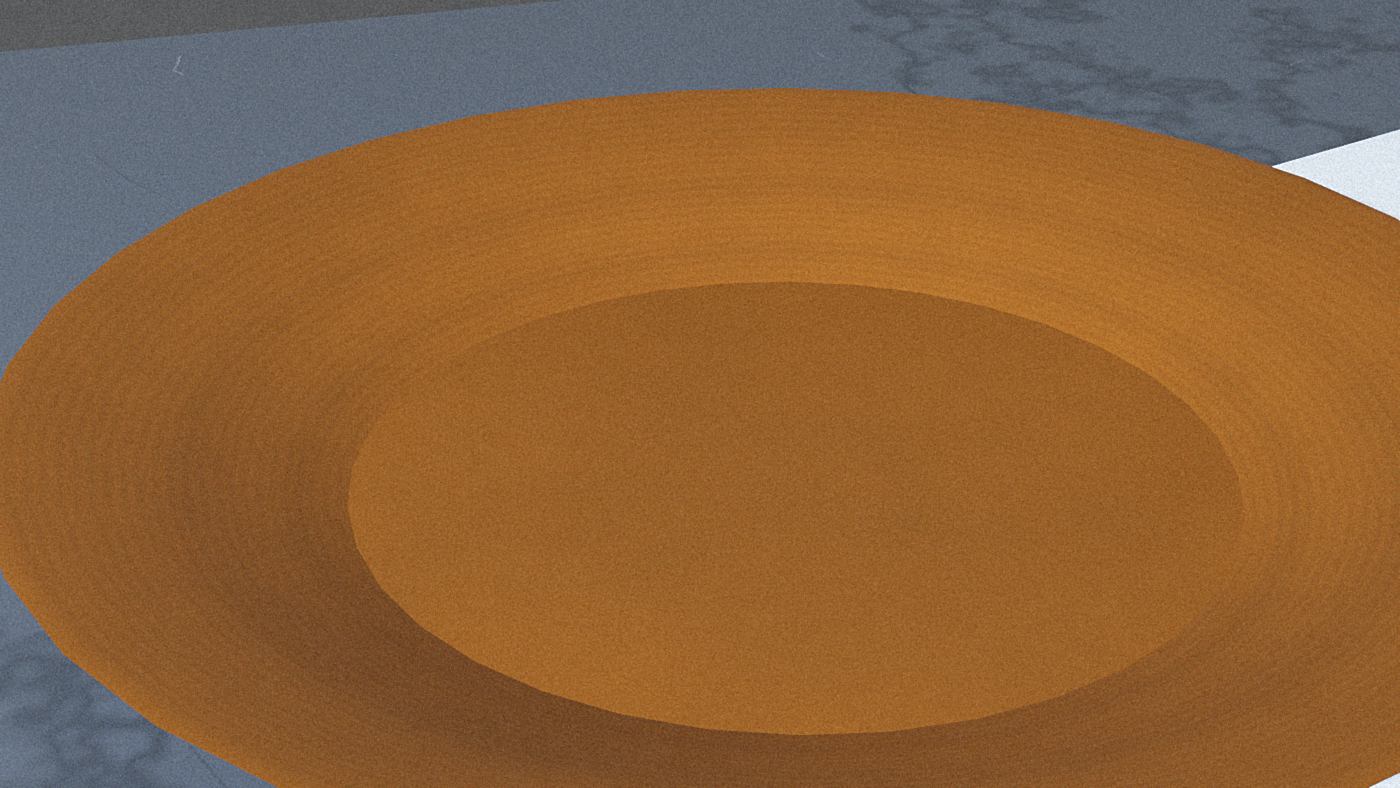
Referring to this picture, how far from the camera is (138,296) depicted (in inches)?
13.39

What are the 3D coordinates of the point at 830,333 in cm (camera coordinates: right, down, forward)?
(1.9, -0.9, 35.9)

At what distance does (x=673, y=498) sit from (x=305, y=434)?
0.168 feet

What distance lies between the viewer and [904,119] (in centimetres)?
39.9

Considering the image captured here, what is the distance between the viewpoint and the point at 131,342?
1.085ft

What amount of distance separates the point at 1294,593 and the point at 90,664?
13.9cm

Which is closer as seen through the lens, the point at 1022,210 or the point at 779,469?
the point at 779,469

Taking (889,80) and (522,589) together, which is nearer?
(522,589)

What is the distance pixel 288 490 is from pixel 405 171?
8.3 cm

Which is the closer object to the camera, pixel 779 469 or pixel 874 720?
pixel 874 720

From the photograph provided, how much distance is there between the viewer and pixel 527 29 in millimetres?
490

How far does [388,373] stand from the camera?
345 mm

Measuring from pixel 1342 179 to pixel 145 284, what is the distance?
20.6 centimetres

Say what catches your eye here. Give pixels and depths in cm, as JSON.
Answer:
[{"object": "plate", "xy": [735, 457], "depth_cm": 32.6}]

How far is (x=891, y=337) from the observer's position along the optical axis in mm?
358

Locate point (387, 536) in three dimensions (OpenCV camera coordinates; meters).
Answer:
(-0.040, 0.018, 0.309)

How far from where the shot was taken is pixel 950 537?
0.308m

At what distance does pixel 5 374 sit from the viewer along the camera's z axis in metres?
0.316
